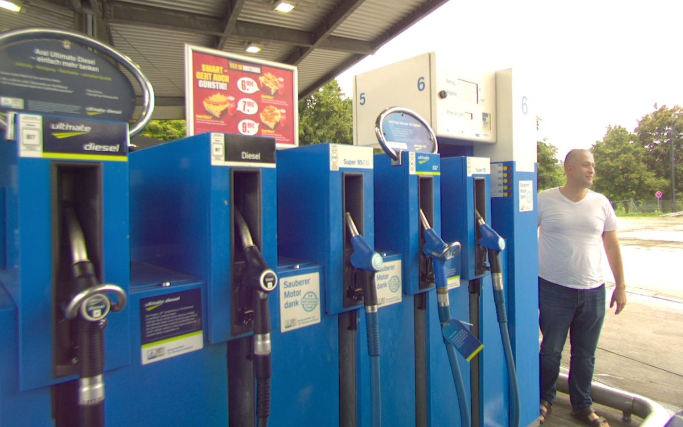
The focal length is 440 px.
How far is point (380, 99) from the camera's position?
82.9 inches

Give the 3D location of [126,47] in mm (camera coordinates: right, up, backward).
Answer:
(-510, 379, -1024)

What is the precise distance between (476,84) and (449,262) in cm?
915

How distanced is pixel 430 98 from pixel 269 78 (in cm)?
69

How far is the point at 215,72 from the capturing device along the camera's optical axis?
148 cm

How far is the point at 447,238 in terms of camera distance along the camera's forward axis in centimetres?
1618

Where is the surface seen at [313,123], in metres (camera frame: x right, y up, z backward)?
(-0.11, 0.33, -1.69)

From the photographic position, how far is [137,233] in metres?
2.27

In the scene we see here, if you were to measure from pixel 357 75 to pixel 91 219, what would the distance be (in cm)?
142

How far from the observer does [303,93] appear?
5.25 feet

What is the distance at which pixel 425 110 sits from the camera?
1.75m

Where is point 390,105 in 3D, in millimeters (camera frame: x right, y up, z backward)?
(195, 414, -1744)

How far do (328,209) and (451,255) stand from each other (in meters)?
10.1

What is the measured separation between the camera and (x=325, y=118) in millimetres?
1614

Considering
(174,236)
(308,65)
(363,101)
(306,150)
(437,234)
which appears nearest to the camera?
(308,65)

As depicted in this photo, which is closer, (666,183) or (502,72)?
(502,72)

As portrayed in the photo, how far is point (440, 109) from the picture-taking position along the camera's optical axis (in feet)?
6.51

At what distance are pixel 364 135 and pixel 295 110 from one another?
270 mm

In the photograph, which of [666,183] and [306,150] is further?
[666,183]

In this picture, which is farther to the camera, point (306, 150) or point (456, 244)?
point (456, 244)

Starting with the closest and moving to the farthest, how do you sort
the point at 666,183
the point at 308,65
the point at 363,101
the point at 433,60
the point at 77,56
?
1. the point at 77,56
2. the point at 308,65
3. the point at 433,60
4. the point at 363,101
5. the point at 666,183

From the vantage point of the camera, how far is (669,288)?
7.46m

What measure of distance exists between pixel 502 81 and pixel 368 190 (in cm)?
95
